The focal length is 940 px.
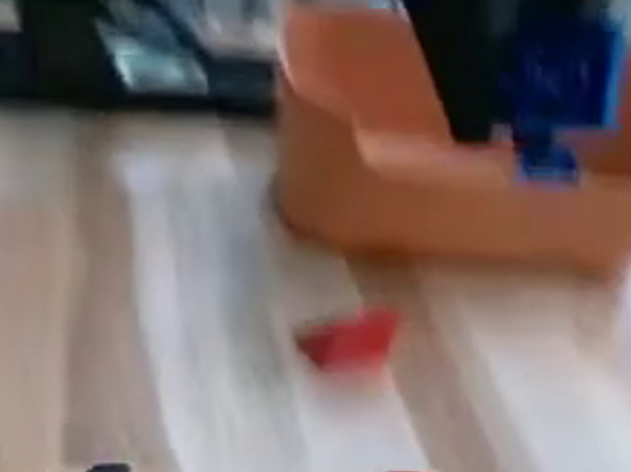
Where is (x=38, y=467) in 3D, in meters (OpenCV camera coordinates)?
(-0.093, 0.078, 0.300)

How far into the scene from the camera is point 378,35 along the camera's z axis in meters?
0.53

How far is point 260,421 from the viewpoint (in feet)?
1.12

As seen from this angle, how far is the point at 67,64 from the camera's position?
542mm

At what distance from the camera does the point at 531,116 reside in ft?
1.04

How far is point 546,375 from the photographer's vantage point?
0.40 metres

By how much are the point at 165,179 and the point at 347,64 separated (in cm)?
12.1

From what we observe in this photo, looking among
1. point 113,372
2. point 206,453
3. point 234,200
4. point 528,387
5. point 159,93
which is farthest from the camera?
point 159,93

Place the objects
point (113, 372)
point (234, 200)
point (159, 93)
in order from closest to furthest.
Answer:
point (113, 372) < point (234, 200) < point (159, 93)

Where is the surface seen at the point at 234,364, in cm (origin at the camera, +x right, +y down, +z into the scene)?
(-3.2, 5.1, 36.9)

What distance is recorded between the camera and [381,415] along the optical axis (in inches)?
14.12

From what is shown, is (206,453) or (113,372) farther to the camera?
(113,372)

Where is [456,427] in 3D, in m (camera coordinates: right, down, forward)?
(0.053, 0.073, 0.360)

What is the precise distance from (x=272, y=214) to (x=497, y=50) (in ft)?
0.65

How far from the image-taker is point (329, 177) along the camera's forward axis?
0.43m

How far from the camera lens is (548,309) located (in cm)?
44.7

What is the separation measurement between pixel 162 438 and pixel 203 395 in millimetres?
30

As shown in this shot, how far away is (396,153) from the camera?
0.56m

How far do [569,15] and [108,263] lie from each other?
0.708ft

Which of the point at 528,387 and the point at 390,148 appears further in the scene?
the point at 390,148

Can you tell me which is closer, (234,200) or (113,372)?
(113,372)

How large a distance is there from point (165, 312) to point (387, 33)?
0.22 meters

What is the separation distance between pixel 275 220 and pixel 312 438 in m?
0.16
